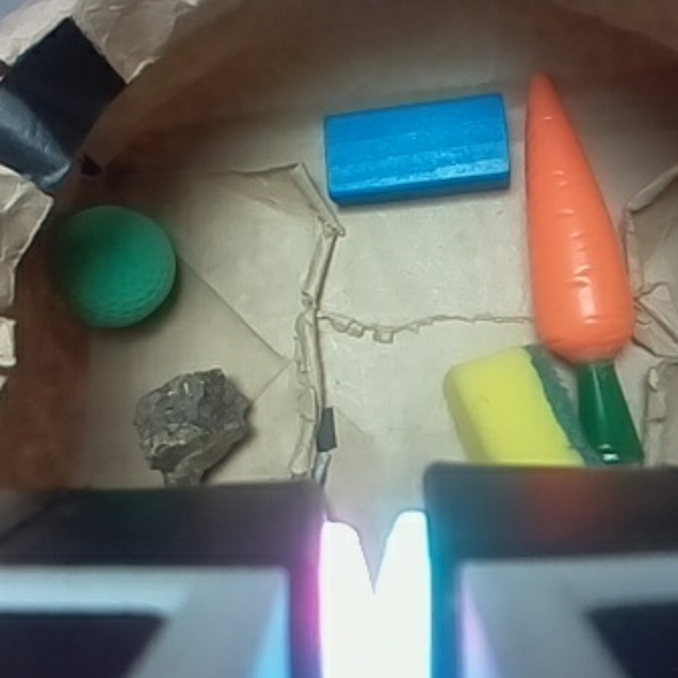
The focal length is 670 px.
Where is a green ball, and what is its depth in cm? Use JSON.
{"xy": [118, 261], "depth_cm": 23.1}
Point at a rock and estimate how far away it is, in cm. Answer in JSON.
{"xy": [188, 420], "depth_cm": 22.4}
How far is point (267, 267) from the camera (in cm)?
24.3
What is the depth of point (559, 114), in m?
0.217
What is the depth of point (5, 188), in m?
0.157
